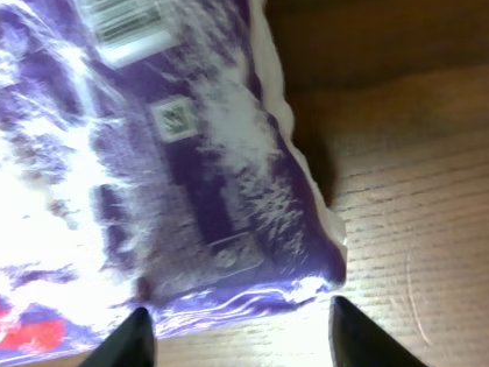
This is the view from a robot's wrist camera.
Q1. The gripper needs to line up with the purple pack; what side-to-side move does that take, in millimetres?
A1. I'd say 32 mm to the left.

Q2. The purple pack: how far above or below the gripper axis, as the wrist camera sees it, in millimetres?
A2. That's 38 mm up, gripper frame.

